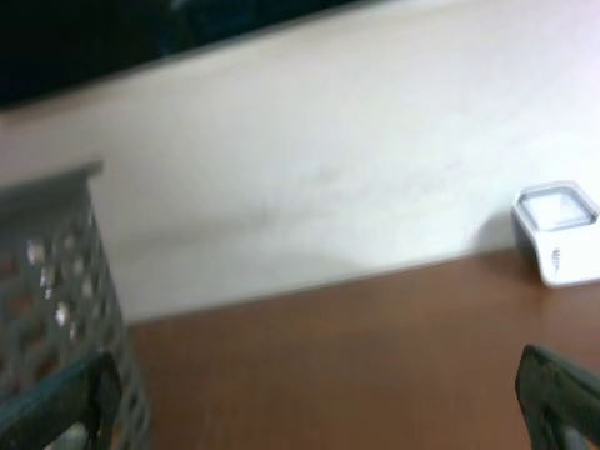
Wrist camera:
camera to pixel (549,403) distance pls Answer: around 8 centimeters
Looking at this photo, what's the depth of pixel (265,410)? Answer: around 42 centimeters
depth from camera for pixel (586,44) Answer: around 50 centimeters
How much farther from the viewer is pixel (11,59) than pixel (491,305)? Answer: around 18 centimeters
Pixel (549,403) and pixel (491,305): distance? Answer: around 46 centimeters
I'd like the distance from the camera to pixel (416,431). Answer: around 35 centimeters
